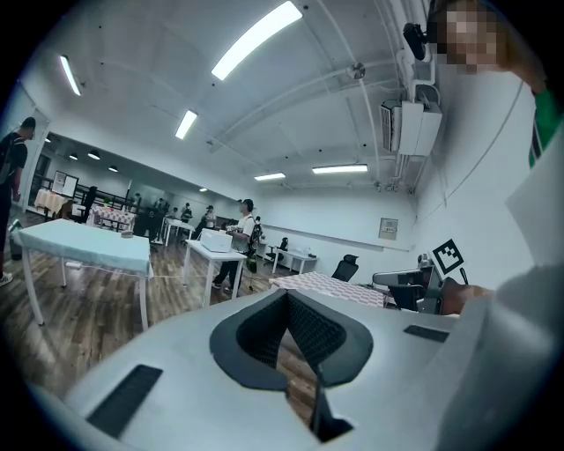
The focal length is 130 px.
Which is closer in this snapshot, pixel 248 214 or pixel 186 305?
pixel 186 305

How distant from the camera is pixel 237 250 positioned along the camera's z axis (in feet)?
6.661

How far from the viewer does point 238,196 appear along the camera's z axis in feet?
16.626

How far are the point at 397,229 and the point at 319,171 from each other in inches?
99.19

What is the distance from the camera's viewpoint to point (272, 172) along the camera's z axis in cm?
430.2

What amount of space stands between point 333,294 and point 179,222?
4689 mm

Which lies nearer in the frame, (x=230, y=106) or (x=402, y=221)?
(x=230, y=106)

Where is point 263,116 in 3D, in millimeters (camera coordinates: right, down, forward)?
(-454, -2242, 2272)

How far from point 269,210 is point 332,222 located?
2.708m

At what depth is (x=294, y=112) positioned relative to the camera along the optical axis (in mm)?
2074

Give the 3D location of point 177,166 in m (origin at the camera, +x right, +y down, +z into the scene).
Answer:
(-3.192, -1.750, 3.140)

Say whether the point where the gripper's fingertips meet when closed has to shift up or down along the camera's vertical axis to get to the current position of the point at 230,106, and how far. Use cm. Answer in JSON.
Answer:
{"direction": "up", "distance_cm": 257.1}

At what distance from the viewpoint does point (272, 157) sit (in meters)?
3.761

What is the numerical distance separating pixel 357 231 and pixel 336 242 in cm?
69.4

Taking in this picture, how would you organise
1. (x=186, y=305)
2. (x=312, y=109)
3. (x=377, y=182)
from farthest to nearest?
1. (x=377, y=182)
2. (x=312, y=109)
3. (x=186, y=305)

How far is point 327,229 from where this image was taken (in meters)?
3.985

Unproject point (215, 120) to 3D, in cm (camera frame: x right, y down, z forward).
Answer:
(-170.3, -258.4, 253.7)

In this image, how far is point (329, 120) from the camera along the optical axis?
6.761 feet

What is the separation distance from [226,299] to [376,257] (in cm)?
356.2

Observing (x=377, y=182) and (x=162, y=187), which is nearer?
(x=377, y=182)

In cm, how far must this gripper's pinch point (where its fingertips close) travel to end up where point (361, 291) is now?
168.7

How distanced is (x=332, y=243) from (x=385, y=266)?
159.3cm

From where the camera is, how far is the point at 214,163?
4.033m

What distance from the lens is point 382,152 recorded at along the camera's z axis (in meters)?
2.254

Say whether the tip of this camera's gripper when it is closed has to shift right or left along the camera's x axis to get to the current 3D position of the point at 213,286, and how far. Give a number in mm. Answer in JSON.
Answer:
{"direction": "left", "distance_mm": 1272}

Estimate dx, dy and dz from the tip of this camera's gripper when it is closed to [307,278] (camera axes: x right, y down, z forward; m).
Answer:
(0.251, 0.577, 1.398)

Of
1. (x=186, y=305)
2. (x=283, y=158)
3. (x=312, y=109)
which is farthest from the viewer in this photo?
(x=283, y=158)
